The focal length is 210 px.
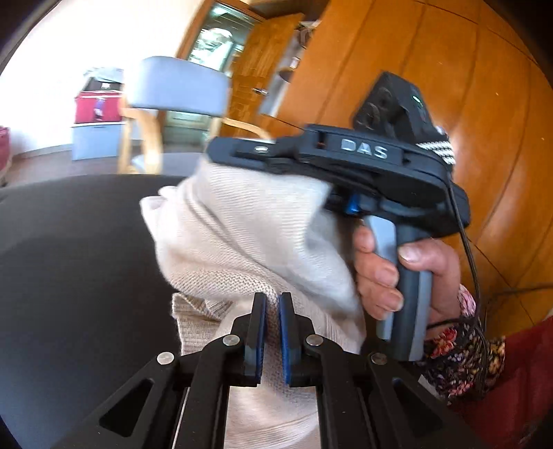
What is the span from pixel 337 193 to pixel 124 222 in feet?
0.891

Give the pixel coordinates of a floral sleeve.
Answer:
(463,349)

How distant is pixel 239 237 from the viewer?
0.124m

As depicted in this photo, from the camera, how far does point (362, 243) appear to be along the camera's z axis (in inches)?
4.94

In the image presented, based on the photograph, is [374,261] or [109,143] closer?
[374,261]

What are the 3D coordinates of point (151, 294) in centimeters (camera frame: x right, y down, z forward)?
(-11.9, 5.3, 18.2)

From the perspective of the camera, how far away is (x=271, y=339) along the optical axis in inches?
4.03

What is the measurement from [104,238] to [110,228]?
21 millimetres

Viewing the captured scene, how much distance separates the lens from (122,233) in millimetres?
228

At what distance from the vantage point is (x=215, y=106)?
76.9 centimetres

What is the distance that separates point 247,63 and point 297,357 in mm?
2774

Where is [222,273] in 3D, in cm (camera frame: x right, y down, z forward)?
(-2.8, 1.8, 11.7)

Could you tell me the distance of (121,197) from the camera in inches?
11.15

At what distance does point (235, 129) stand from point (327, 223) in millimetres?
2380

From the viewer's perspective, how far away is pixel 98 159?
133.2cm

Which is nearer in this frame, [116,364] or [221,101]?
[116,364]

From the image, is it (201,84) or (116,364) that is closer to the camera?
(116,364)

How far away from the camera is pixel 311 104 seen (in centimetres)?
116.0
